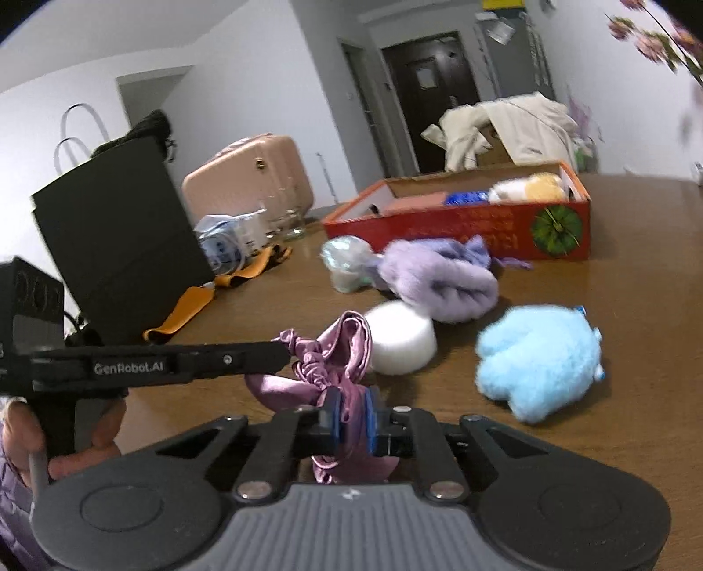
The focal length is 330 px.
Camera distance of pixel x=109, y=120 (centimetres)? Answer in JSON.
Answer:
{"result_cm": 183}
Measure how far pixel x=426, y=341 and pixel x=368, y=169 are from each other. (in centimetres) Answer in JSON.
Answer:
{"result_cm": 328}
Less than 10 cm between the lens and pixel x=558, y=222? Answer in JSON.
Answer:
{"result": false}
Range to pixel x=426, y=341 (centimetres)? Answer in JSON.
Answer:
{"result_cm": 24}
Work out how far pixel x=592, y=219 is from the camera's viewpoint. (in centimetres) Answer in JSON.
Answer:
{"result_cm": 36}
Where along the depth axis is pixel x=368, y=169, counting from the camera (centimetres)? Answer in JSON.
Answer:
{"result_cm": 313}
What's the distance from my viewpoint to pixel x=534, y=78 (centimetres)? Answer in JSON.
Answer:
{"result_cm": 194}
